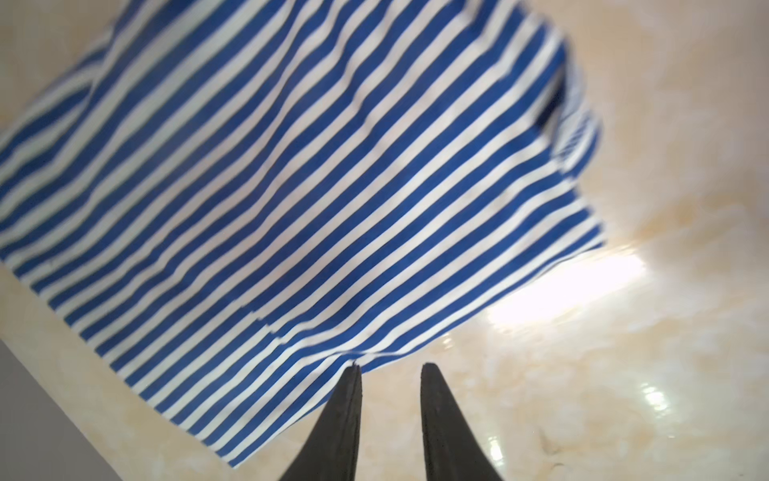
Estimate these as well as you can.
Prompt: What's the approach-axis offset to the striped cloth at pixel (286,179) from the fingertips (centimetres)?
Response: 6.7 centimetres more.

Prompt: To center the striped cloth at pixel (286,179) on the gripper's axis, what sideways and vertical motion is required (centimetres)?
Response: Aligning the claw with the striped cloth at pixel (286,179) in the gripper's frame takes 4.7 centimetres left and 5.1 centimetres up.

